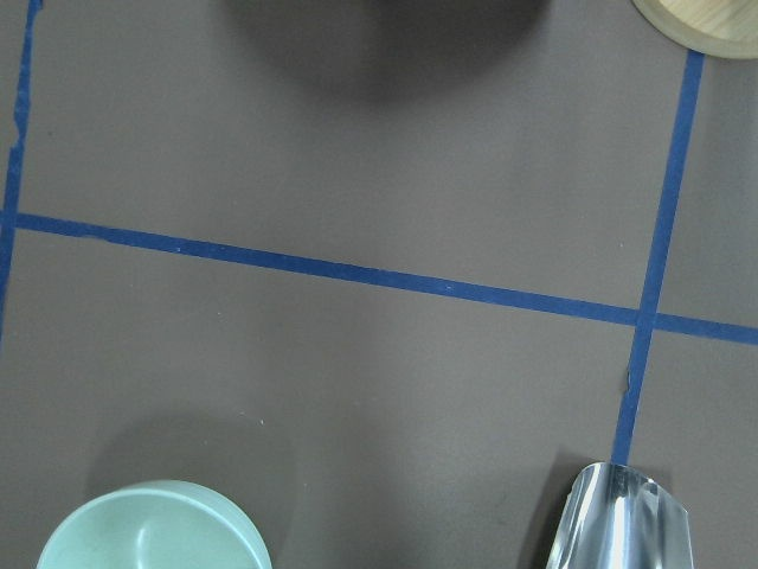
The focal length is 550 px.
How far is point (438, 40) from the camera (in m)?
0.33
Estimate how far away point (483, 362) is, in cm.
33.4
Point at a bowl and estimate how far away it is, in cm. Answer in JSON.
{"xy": [161, 524], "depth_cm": 34.7}
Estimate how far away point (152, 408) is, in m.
0.35
